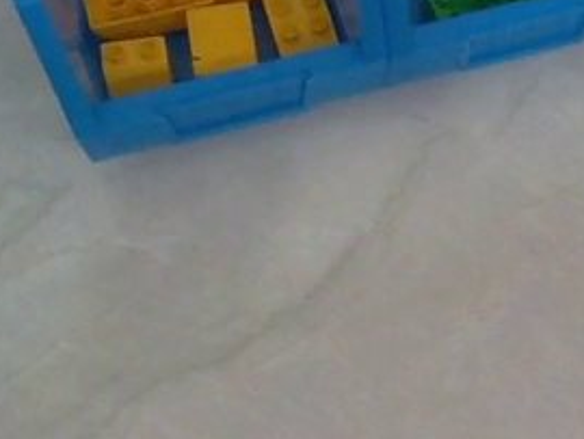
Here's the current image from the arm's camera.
- the spot at (567,135) camera depth: 46cm
- the spot at (476,102) camera depth: 47cm
- d(the spot at (567,135), the spot at (489,63)): 6cm
